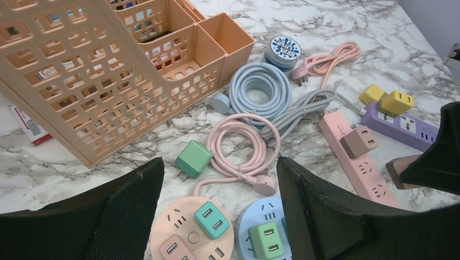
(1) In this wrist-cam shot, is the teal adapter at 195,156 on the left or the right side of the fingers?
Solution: left
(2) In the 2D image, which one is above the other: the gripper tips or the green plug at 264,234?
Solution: the gripper tips
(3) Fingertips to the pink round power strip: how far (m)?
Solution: 0.20
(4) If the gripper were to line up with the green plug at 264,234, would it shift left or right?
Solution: right
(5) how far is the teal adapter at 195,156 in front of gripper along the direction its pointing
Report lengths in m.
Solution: 0.11
